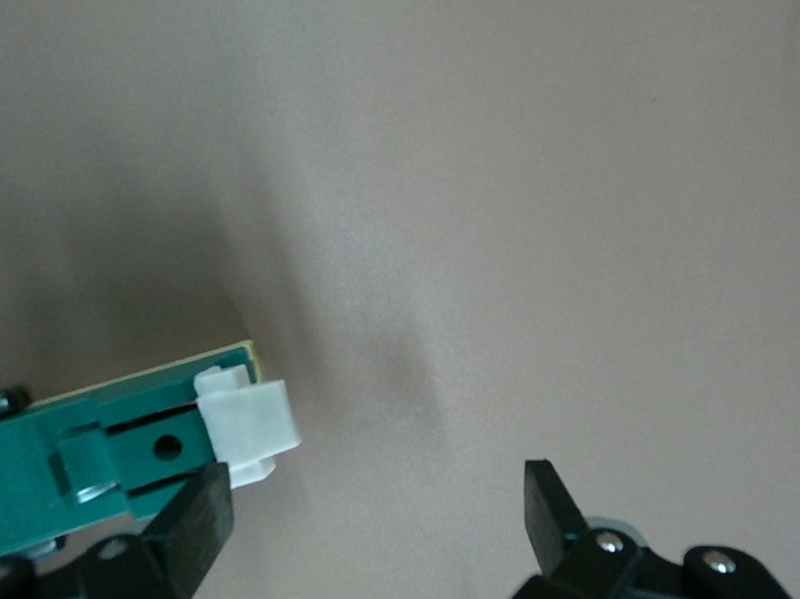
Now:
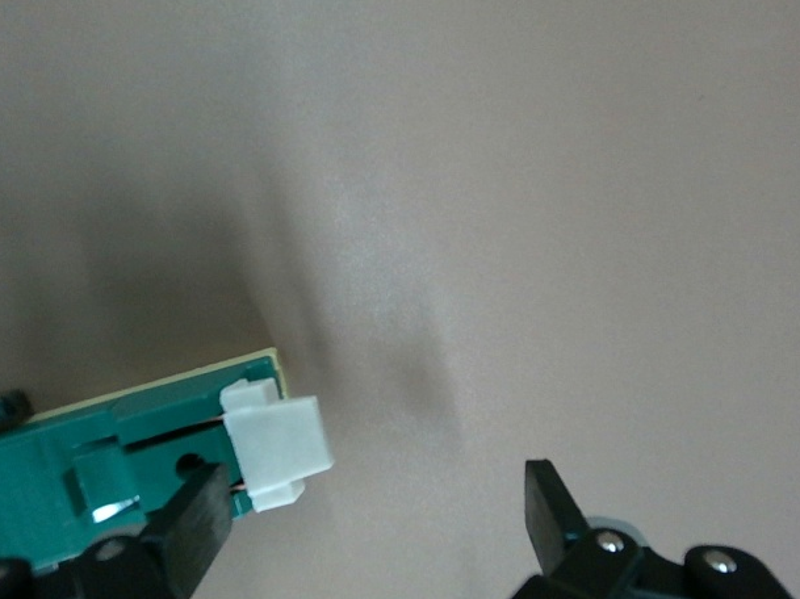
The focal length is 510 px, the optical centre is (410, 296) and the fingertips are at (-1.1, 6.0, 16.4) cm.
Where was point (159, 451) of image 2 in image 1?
[138, 433]
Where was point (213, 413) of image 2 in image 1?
[188, 397]
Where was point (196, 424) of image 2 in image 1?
[172, 408]
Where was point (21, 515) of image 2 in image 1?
[9, 497]
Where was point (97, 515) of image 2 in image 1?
[82, 496]
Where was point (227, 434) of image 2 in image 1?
[200, 416]
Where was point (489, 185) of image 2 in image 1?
[452, 185]
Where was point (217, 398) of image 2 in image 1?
[191, 383]
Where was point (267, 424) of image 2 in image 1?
[237, 407]
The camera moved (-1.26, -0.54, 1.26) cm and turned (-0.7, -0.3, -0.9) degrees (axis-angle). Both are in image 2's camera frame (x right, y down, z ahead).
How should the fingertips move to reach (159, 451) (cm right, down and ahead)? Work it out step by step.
Same point in image 1: (138, 433)
Lens distortion: small
Without the rotation = (138, 433) rotated by (0.7, 0.3, 0.9) degrees = (140, 422)
Shift in y = 422 − 451 = -29 px
Pixels from centre = 422 − 296 = 126 px
Depth = (focal length × move down − pixels from centre × move ahead) ÷ shift = (510 × (-0.54) − 126 × 1.26) ÷ (-29) = (-275.4 − 158.76) ÷ (-29) = -434.16 ÷ (-29) = 15.0 cm
Right of the camera = (x − centre x) × depth ÷ focal length = (159 − 410) × 15.0 ÷ 510 = -7.4 cm
Down from the camera = (y − centre y) × depth ÷ focal length = (451 − 296) × 15.0 ÷ 510 = 4.6 cm
Offset = (right, down, depth) − fingertips = (-7.4, 4.6, 15.0) − (-1.1, 6.0, 16.4) = (-6.3, -1.4, -1.4) cm
Between the fingers? no
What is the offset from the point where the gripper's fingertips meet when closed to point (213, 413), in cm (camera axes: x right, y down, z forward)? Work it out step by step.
Same point in image 1: (188, 397)
Lens distortion: small
Without the rotation = (188, 397) rotated by (0.7, 0.3, 0.9) degrees = (190, 387)
Shift in y = 387 − 413 = -26 px
Pixels from centre = 387 − 296 = 91 px
Depth = (focal length × move down − pixels from centre × move ahead) ÷ shift = (510 × (-0.54) − 91 × 1.26) ÷ (-26) = (-275.4 − 114.66) ÷ (-26) = -390.06 ÷ (-26) = 15.0 cm
Right of the camera = (x − centre x) × depth ÷ focal length = (213 − 410) × 15.0 ÷ 510 = -5.8 cm
Down from the camera = (y − centre y) × depth ÷ focal length = (413 − 296) × 15.0 ÷ 510 = 3.4 cm
Offset = (right, down, depth) − fingertips = (-5.8, 3.4, 15.0) − (-1.1, 6.0, 16.4) = (-4.7, -2.6, -1.4) cm
Between the fingers? no
